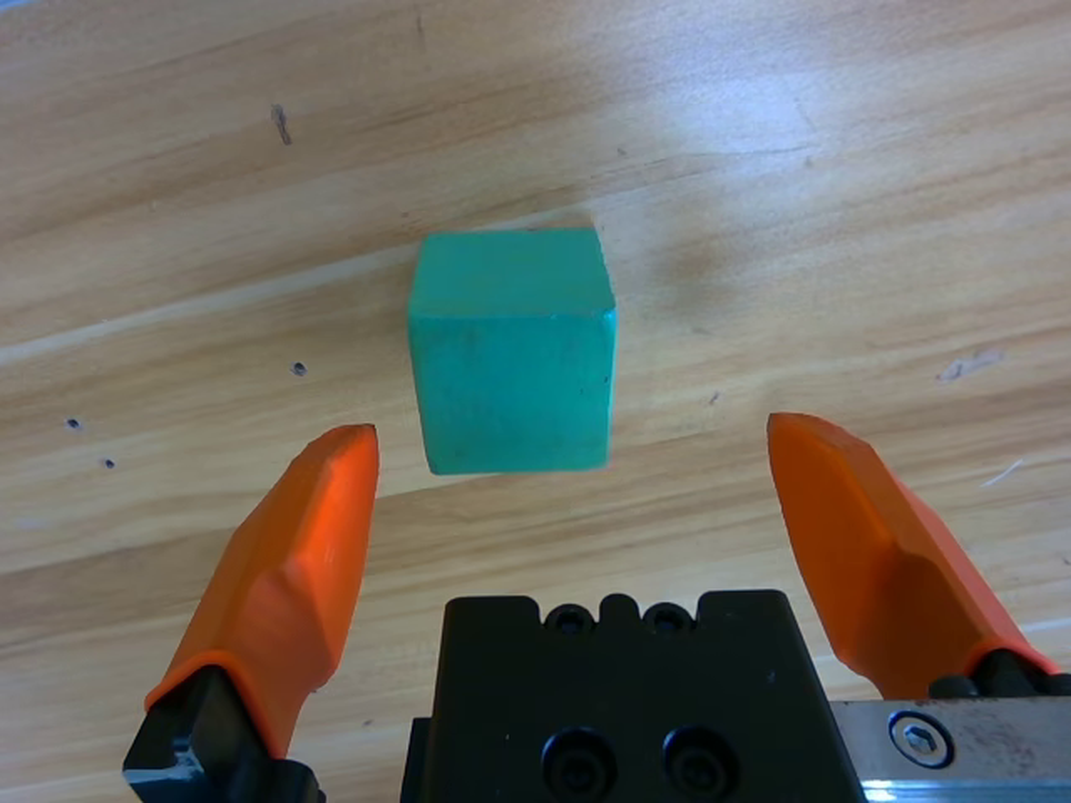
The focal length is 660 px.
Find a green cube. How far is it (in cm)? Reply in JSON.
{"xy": [511, 350], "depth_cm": 12.7}
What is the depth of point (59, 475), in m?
0.198
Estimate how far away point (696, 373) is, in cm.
18.3
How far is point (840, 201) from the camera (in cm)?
15.4
